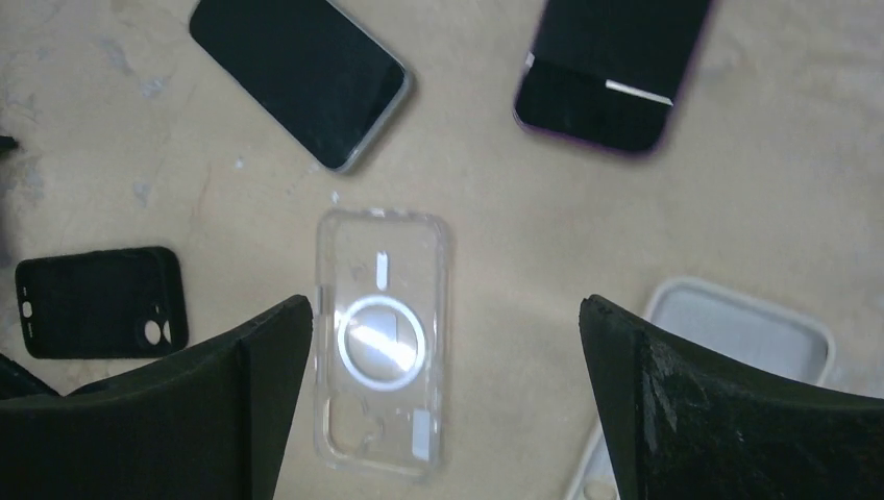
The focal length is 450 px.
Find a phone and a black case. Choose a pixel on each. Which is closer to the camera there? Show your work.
Phone: pixel (609, 56), depth ~ 20.5 cm
Black case: pixel (93, 294), depth ~ 31.9 cm
Depths: 20.5 < 31.9
Closer: phone
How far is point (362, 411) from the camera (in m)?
0.268
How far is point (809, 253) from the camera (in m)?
0.195
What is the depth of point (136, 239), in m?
0.311
